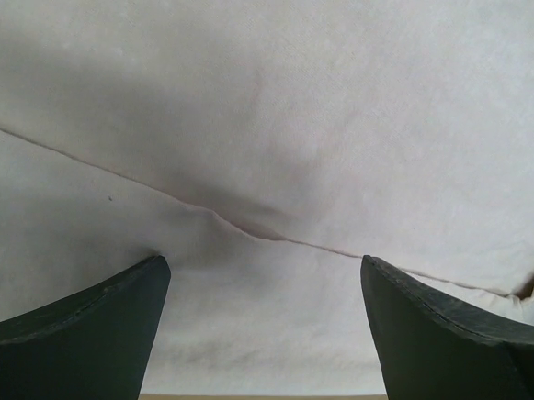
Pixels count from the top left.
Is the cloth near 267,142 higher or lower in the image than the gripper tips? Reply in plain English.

In the image, the cloth near 267,142 appears higher than the gripper tips.

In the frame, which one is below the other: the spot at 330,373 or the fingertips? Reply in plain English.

In the frame, the spot at 330,373 is below the fingertips.

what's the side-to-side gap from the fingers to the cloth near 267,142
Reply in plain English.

Just about 2 millimetres right.

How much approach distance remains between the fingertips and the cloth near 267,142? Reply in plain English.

Approximately 38 millimetres.

